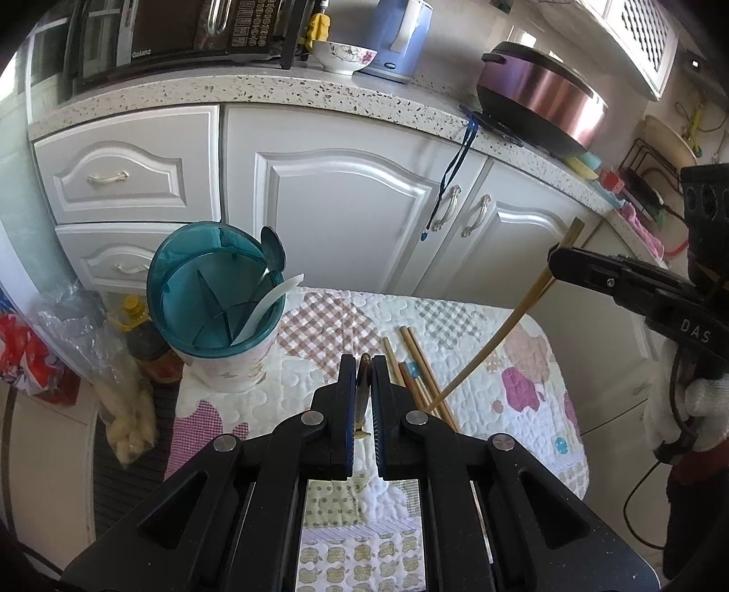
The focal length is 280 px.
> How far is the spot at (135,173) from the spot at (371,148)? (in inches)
15.9 in
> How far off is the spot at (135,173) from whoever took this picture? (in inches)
12.8 in
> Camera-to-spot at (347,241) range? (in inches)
21.4 in
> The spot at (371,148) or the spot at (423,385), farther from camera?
the spot at (371,148)
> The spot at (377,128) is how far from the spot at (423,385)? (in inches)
14.4 in
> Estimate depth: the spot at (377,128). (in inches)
14.4 in
